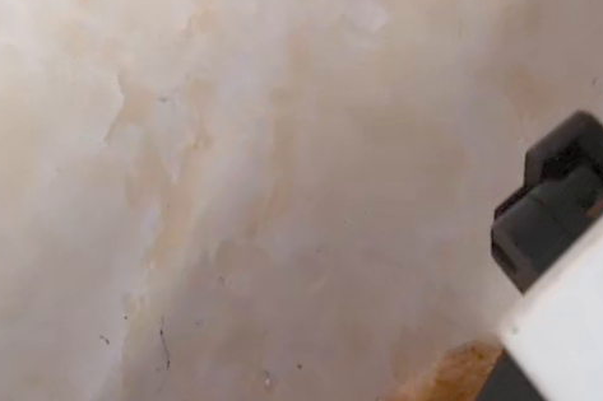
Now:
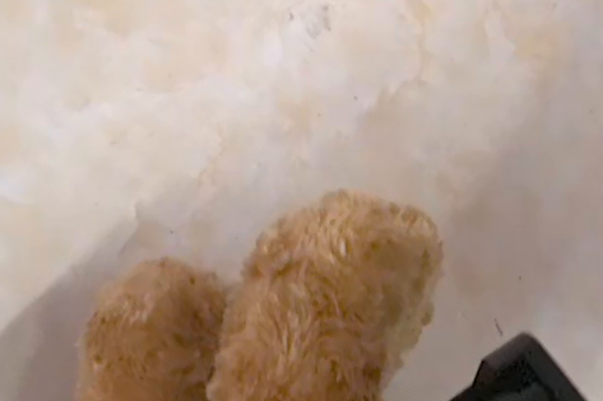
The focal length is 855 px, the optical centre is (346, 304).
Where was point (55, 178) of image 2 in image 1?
[20, 58]
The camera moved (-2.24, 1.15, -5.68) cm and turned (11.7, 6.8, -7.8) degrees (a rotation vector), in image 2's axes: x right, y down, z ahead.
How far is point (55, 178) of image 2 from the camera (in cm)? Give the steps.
Match in image 1: (20, 58)
Lens distortion: small, but non-square pixels can throw off triangulation
Depth ≈ 35.8 cm
